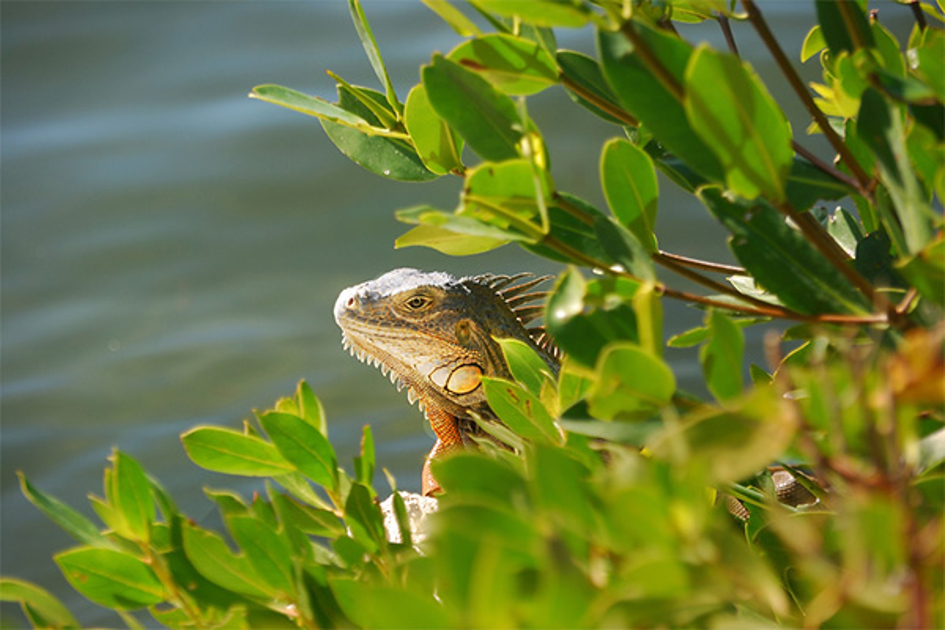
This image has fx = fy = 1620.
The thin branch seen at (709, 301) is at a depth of 77.4 centimetres.
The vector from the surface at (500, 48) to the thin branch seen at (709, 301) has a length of 16.0 centimetres.
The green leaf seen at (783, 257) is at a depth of 76.6 centimetres.
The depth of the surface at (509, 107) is 78.0 centimetres.
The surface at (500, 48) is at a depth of 78.9 centimetres.
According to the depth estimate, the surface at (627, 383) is 69.7 centimetres from the camera.
